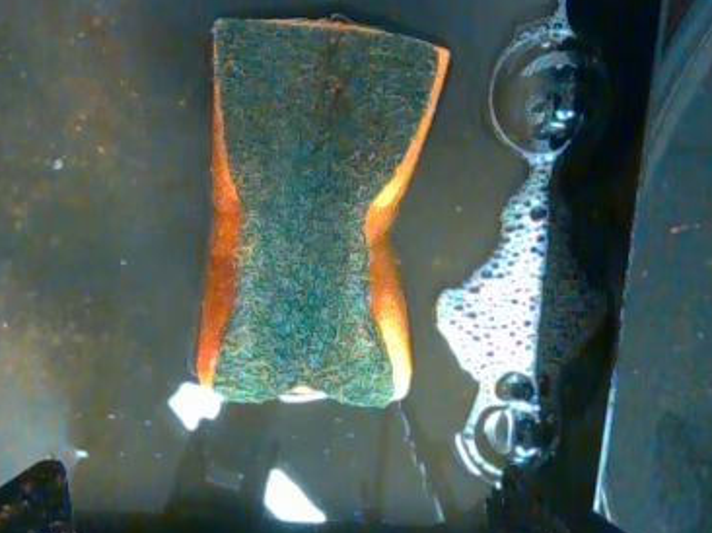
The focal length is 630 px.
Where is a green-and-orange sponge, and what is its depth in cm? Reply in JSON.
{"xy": [306, 214], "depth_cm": 14.2}
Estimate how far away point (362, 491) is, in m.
0.182
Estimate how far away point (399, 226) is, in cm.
16.7
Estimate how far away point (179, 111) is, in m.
0.165
